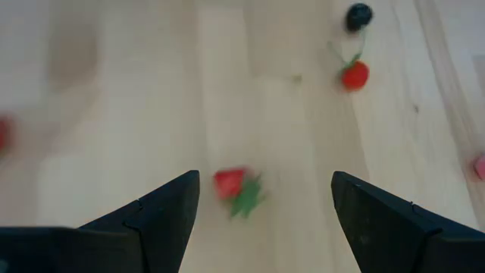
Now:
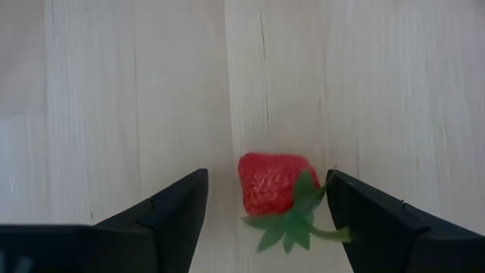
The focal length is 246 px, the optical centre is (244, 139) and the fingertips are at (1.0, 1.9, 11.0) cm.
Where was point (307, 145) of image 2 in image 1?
[256, 163]
